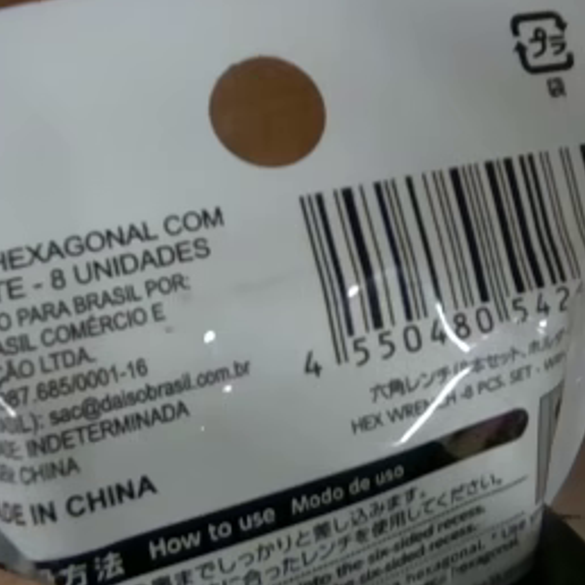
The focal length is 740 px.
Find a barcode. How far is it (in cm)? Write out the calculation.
Location: (450, 239)
Opposite edges: (452, 168), (484, 304)
Span in the image = √((484 − 452)² + (304 − 168)²) = 140 px
Real span ≈ 1.3 cm
Distance = focal length × real span / span in the image = 740 × 1.3 / 140 = 6.9 cm
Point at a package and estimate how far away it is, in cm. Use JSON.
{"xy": [218, 216], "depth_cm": 6.2}
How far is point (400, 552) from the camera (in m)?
0.070
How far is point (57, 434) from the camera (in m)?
0.058
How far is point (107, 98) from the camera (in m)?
0.061
